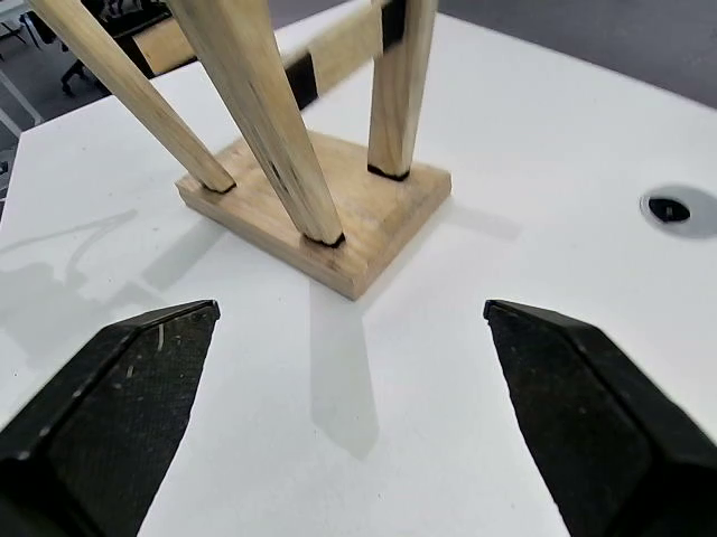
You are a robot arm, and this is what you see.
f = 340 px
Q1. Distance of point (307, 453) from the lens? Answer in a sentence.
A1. Looking through the camera, point (307, 453) is about 20 centimetres away.

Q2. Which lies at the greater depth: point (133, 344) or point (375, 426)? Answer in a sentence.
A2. For point (133, 344) versus point (375, 426), the deeper object is point (375, 426).

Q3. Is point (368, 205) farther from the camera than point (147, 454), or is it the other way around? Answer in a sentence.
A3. Comparing point (147, 454) and point (368, 205), the more distant object is point (368, 205).

